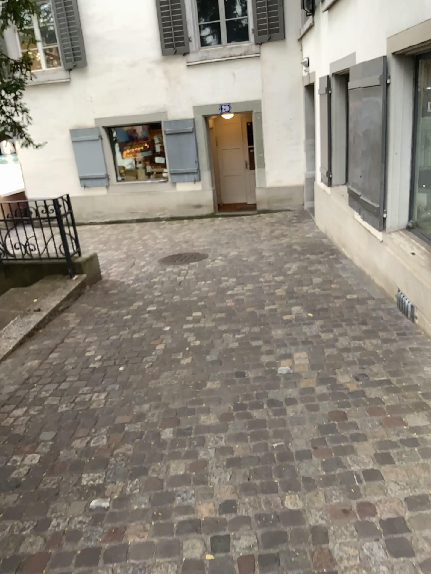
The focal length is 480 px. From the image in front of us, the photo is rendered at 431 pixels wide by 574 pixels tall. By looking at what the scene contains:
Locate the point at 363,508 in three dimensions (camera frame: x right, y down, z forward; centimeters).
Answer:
(59, 91, 191)

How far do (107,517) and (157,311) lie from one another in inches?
105

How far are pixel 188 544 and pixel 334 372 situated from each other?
152 centimetres

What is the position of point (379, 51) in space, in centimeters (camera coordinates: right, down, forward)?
(132, -183, 384)

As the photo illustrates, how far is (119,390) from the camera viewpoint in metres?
3.20

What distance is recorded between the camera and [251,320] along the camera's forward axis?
4098 millimetres

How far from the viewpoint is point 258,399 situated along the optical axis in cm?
286

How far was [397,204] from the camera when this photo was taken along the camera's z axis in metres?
4.09

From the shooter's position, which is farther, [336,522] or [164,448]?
[164,448]

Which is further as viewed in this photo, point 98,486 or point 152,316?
point 152,316

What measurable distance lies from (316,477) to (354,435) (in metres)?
0.36

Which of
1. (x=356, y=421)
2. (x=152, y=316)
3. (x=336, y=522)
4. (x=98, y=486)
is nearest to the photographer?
(x=336, y=522)

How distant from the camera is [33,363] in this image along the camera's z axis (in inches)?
149

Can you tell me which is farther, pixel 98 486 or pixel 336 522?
pixel 98 486

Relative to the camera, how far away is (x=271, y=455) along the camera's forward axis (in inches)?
91.8

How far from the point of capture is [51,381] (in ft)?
11.3

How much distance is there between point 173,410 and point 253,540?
3.70 feet

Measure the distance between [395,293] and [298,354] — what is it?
48.2 inches

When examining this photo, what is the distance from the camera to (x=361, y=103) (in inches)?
177

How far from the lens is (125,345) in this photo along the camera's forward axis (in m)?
3.94

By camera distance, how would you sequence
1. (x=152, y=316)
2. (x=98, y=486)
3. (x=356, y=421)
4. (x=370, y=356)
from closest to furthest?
(x=98, y=486) → (x=356, y=421) → (x=370, y=356) → (x=152, y=316)

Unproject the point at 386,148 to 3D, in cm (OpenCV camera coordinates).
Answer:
(142, -110, 397)

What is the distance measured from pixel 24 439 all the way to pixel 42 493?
56 cm
